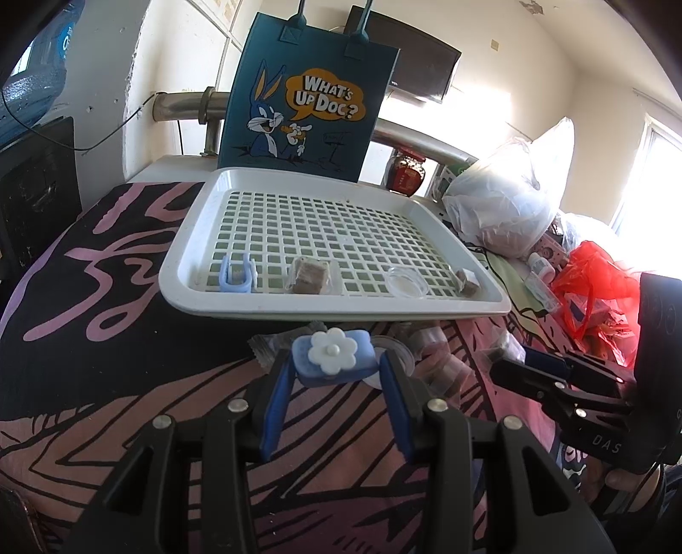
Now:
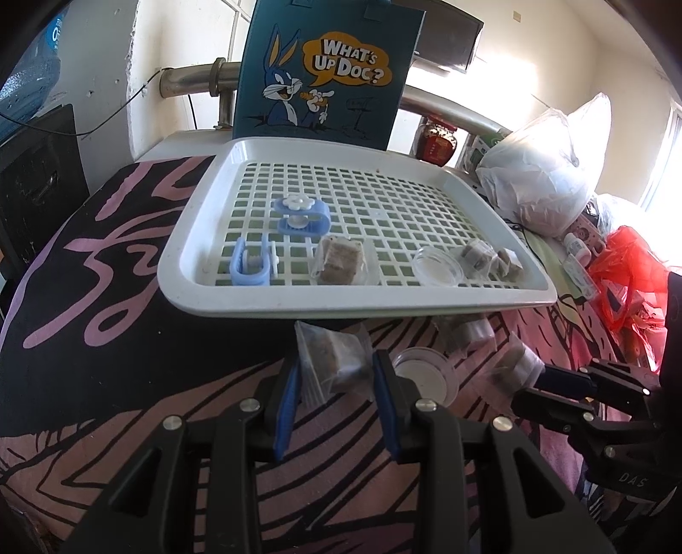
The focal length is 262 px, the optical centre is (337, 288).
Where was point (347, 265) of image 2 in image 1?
[315, 280]
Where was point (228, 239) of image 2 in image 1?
[215, 257]
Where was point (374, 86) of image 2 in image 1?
[349, 121]
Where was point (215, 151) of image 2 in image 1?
[203, 178]
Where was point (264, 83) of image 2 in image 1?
[249, 115]
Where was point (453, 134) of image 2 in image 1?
[421, 165]
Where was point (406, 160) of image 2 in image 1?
[375, 191]
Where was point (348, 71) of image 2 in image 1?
[325, 106]
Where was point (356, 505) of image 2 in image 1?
[325, 478]
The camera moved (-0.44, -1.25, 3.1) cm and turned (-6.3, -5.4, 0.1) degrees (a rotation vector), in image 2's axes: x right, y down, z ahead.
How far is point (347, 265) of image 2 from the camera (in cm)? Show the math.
In image 1: (315, 280)
Lens distortion: small
Without the rotation = (315, 280) rotated by (6.3, 5.4, -0.1) degrees = (340, 251)
Disparity in y = 251 - 265 = -14 px
Pixels from centre = 251 - 288 = -37 px
Depth = (focal length * move down - pixels from centre * move ahead) / disparity = (262 * (-1.25) - (-37) * 3.1) / (-14) = (-327.5 - (-114.7)) / (-14) = -212.8 / (-14) = 15.2 cm
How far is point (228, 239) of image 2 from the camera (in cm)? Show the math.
In image 1: (215, 257)
Lens distortion: too large to triangulate
Estimated depth ≈ 17.5 cm
